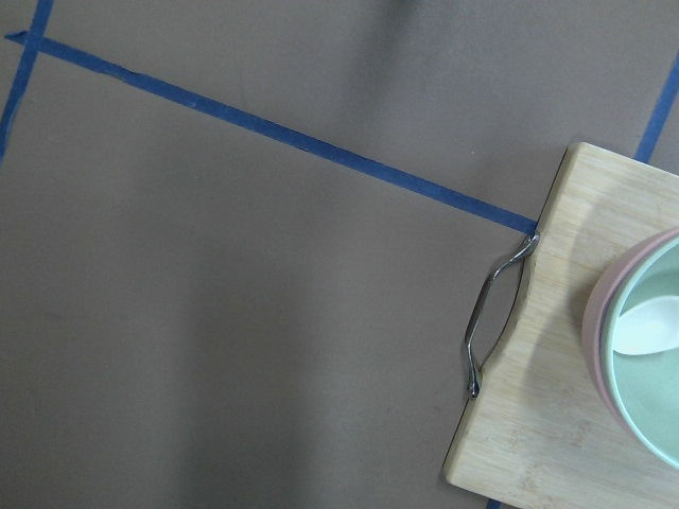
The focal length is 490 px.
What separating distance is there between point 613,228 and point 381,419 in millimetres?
196

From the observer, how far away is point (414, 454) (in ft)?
1.110

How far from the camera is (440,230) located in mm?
326

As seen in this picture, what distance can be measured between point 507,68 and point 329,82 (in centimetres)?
11.6

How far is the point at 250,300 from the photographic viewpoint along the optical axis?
0.332 metres

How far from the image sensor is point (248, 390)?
0.337 meters

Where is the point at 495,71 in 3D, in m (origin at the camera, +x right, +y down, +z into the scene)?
(0.100, -0.118, 0.318)

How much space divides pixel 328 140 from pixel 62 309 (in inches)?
8.42

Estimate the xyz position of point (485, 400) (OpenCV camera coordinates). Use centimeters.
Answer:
(9.5, 9.7, 32.2)

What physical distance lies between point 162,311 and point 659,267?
0.307 m

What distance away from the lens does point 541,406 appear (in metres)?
0.321

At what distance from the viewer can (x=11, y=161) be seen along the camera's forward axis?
0.326 m

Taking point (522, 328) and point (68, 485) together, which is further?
point (68, 485)

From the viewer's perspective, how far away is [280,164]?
32.4 cm

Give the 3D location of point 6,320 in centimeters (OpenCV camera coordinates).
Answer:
(-22.9, 4.7, 33.5)

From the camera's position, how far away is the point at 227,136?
32.3 cm

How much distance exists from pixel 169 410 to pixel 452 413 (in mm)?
195

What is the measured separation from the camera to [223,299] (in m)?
0.332

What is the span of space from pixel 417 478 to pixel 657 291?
0.640 ft

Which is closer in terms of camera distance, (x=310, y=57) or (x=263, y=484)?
(x=310, y=57)
